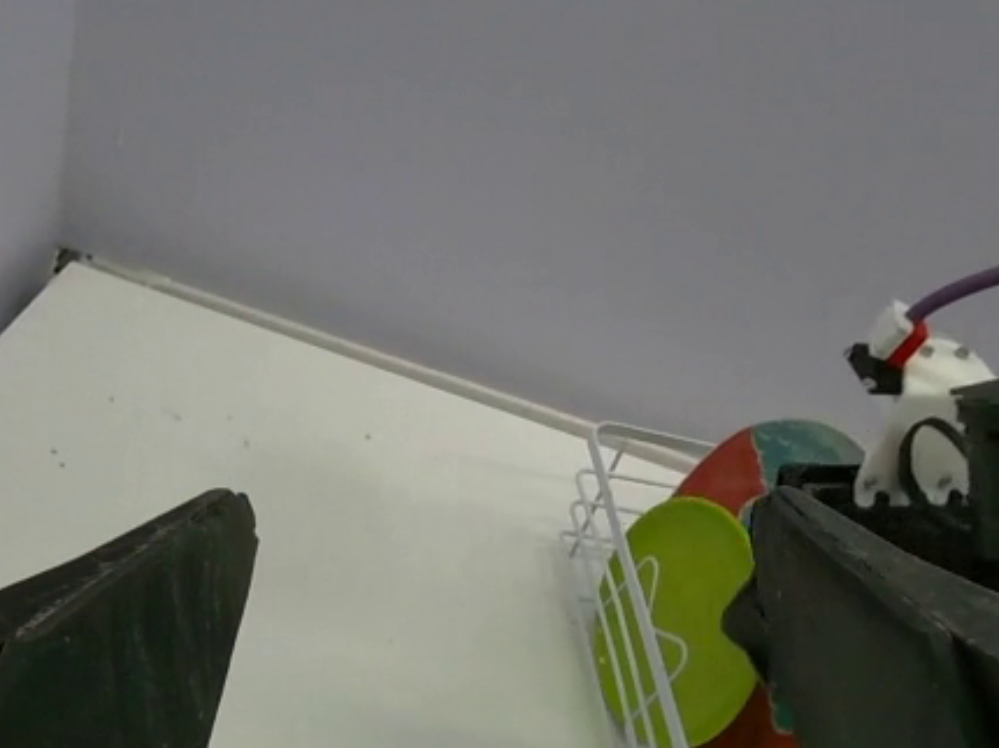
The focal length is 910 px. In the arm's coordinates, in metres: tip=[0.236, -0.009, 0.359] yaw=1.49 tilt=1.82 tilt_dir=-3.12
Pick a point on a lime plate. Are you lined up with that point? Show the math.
Lime plate: pixel (684, 619)
Where the gripper would land, going straight down: below the image
Gap right in the image ≈ 0.203 m
Gap up in the image ≈ 0.254 m
Image right, in the arm's axes = (cos(yaw), sin(yaw)) = (cos(1.49), sin(1.49)) = (0.081, 0.997)
Image up, in the arm's axes = (-sin(yaw), cos(yaw)) = (-0.997, 0.081)
Move = gap right * image right + gap up * image up = 0.203 * (0.081, 0.997) + 0.254 * (-0.997, 0.081) = (-0.237, 0.223) m
Target = tip + move = (0.236, -0.009) + (-0.237, 0.223) = (-0.001, 0.214) m
Distance to move = sqrt((-0.237)^2 + 0.223^2) = 0.325 m
Lined up (within 0.02 m)? 0.325 >= 0.02, so no
